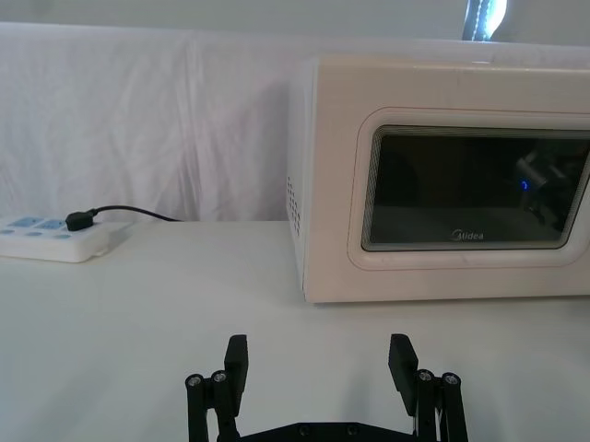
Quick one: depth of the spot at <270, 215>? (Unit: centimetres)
70.1 centimetres

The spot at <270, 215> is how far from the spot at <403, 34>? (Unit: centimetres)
52.3 centimetres

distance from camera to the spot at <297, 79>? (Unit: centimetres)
46.1 centimetres

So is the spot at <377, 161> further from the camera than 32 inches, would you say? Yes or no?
no

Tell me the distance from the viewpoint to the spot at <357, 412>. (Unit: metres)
0.273 metres

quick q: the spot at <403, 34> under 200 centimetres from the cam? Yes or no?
yes

